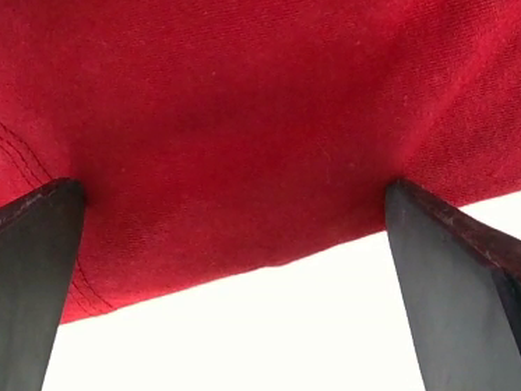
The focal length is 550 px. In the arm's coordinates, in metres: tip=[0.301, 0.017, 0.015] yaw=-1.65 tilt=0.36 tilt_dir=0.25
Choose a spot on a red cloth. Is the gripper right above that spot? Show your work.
Red cloth: pixel (231, 4)
Where the gripper would land: (233, 184)
Offset right in the picture ~ 0.001 m
Offset up in the picture ~ 0.050 m
Picture right, in the arm's axes = (cos(yaw), sin(yaw)) = (cos(-1.65), sin(-1.65)) = (-0.079, -0.997)
Picture up, in the arm's axes = (-sin(yaw), cos(yaw)) = (0.997, -0.079)
Move = offset right * picture right + offset up * picture up = 0.001 * (-0.079, -0.997) + 0.050 * (0.997, -0.079) = (0.050, -0.005) m
New position = tip + move = (0.301, 0.017) + (0.050, -0.005) = (0.351, 0.012) m
Length of the move = sqrt(0.050**2 + (-0.005)**2) = 0.050 m
Lined up (within 0.02 m)? 0.050 >= 0.02, so no
